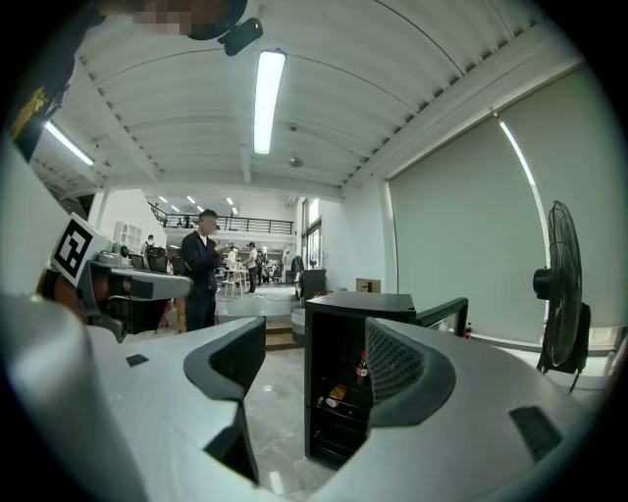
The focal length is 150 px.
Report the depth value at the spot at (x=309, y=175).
2.7m
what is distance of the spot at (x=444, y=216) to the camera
1.3m
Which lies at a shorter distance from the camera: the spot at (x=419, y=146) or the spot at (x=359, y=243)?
the spot at (x=419, y=146)
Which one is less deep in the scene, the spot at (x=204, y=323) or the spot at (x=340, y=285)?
the spot at (x=204, y=323)
